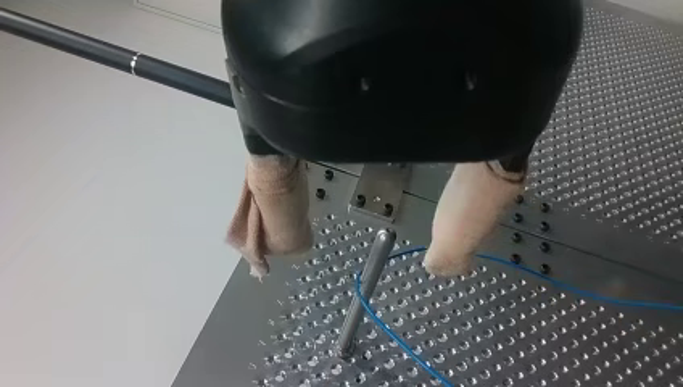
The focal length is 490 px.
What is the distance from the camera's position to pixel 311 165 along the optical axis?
0.539 metres

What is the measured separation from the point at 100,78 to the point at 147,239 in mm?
667

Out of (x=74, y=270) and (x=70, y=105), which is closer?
(x=74, y=270)

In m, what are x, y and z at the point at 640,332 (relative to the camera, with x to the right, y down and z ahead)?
(0.281, 0.119, 0.471)

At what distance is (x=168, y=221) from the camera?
1.255 meters

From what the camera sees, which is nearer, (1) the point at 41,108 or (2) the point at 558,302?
(2) the point at 558,302

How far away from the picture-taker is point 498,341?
17.23 inches

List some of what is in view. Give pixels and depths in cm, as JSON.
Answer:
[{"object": "post", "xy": [366, 291], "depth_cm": 32.8}]

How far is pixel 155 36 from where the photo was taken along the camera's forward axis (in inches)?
68.67

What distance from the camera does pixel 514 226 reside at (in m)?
0.534

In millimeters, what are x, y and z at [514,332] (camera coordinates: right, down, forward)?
(152, 113, 446)

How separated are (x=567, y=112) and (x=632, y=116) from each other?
0.359ft

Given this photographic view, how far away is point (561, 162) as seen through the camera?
62.4 centimetres

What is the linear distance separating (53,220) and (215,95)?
31.12 inches

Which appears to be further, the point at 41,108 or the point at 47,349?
the point at 41,108

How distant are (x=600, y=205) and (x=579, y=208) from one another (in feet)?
0.107

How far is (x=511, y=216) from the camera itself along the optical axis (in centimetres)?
54.3

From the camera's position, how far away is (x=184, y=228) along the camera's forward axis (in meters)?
1.250
